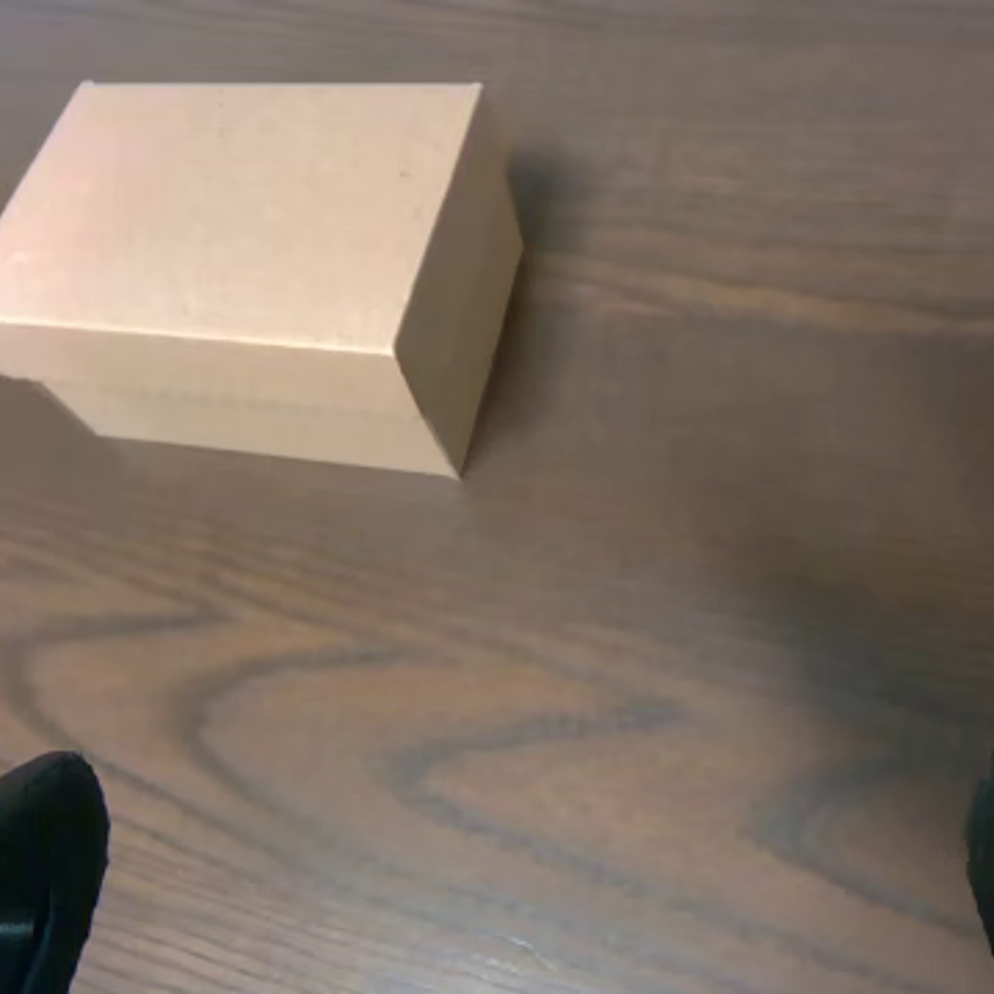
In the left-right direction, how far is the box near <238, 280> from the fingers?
left by 0.108 meters
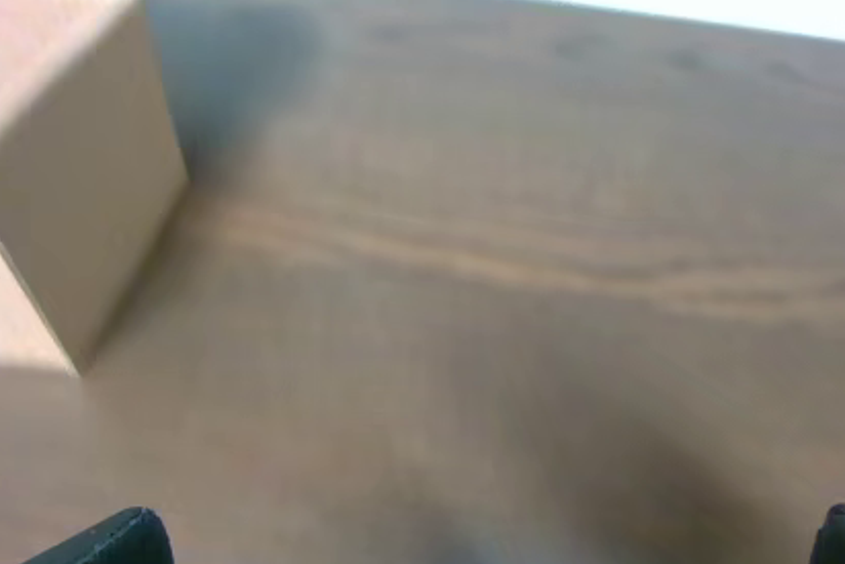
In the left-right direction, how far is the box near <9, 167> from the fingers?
left by 0.155 meters
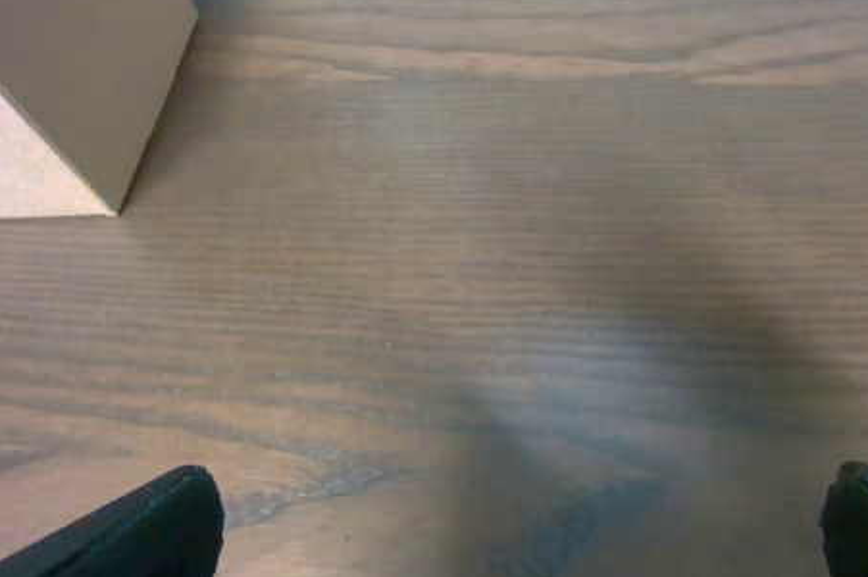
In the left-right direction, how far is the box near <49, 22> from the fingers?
left by 0.162 meters
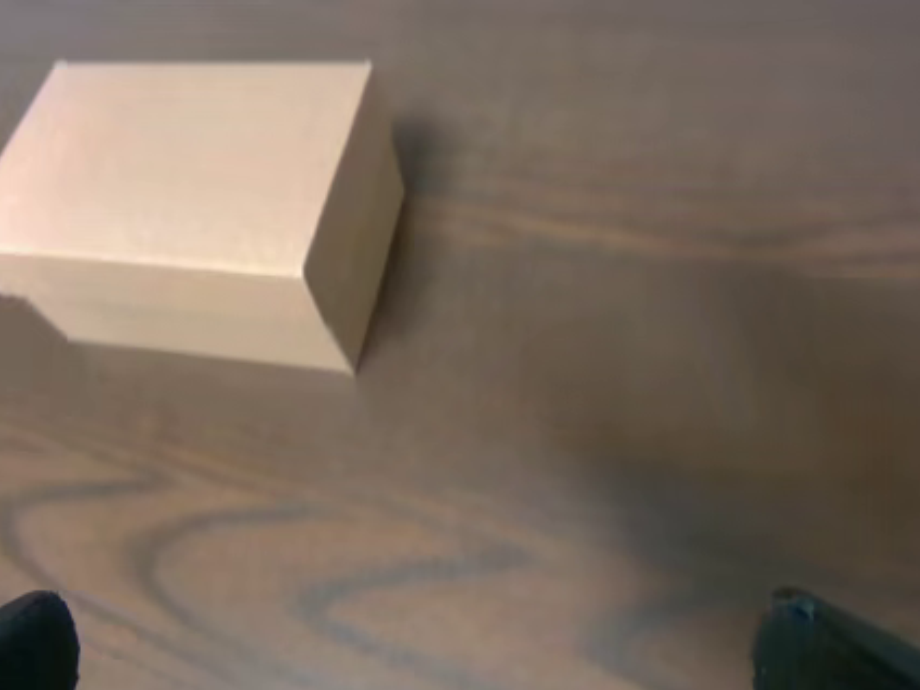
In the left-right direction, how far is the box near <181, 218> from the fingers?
left by 0.108 meters
